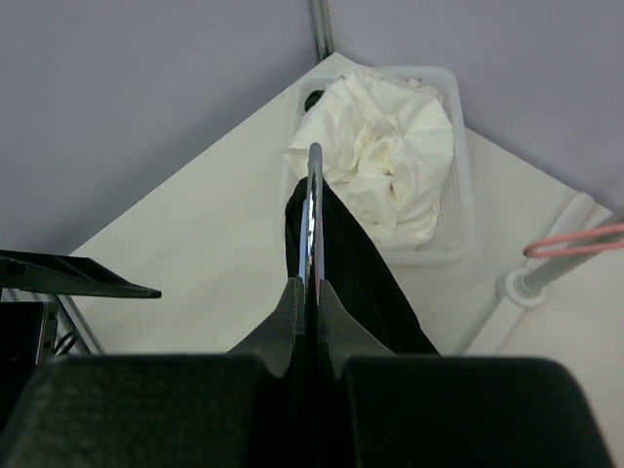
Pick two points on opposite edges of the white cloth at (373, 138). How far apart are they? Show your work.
Physical span ≈ 22.6 cm
Edges: (322, 94), (439, 195)
Apparent span = sqrt((439 - 322)^2 + (195 - 94)^2) = 155 px
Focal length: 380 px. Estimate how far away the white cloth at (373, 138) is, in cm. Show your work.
Distance = focal length * physical span / apparent span = 380 * 22.6 / 155 = 55.4 cm
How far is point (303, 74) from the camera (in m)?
0.864
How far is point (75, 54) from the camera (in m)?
0.527
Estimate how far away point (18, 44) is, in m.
0.479
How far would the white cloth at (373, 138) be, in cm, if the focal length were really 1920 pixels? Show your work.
Distance = focal length * physical span / apparent span = 1920 * 22.6 / 155 = 279.9 cm
